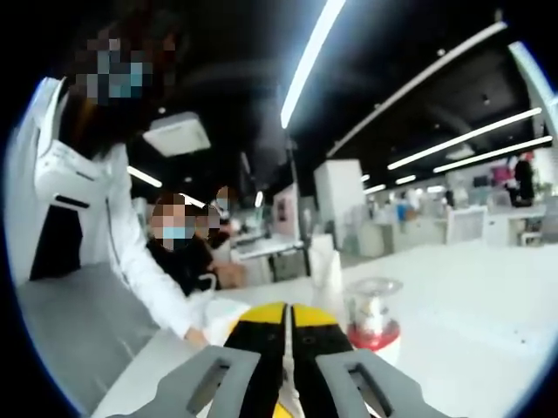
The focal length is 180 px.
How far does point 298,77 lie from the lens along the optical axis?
163.1cm

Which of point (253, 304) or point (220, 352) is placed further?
point (253, 304)

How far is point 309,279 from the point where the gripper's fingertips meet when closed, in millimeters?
584

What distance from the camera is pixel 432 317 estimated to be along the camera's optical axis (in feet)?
0.799

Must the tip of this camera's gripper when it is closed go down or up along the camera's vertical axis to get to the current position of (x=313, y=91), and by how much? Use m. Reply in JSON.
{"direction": "up", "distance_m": 1.967}

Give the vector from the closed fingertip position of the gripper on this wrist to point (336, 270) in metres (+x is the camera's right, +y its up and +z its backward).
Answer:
(0.037, 0.002, -0.053)

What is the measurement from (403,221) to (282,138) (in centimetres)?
251.5

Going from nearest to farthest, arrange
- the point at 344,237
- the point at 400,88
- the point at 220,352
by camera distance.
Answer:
the point at 220,352 → the point at 400,88 → the point at 344,237

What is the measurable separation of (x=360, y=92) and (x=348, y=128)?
1027 millimetres

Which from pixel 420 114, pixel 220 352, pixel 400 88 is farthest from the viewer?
pixel 420 114

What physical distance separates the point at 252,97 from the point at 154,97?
1.384 metres

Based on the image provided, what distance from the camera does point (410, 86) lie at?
1769 mm

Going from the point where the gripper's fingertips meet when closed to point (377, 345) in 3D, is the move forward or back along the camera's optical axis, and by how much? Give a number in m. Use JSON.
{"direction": "back", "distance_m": 0.024}

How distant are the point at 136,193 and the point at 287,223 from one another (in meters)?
4.426

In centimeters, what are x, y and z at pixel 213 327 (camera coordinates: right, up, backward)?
(-8.7, -12.4, -17.0)

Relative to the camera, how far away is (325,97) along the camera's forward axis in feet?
8.062

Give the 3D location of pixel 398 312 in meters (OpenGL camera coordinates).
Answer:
(0.231, -0.201, -0.312)

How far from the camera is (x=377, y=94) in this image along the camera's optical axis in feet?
7.316

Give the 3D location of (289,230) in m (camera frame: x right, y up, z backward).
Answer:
(-0.005, -0.055, -0.857)

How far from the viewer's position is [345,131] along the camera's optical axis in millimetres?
3368

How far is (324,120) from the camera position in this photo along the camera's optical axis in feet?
10.097

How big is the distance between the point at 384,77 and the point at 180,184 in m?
4.618

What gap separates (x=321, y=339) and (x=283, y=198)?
0.873m

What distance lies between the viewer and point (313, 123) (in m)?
3.164

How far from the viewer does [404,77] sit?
173.3 cm

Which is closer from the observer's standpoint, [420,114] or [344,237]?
[420,114]

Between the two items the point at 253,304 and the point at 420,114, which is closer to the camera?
the point at 253,304
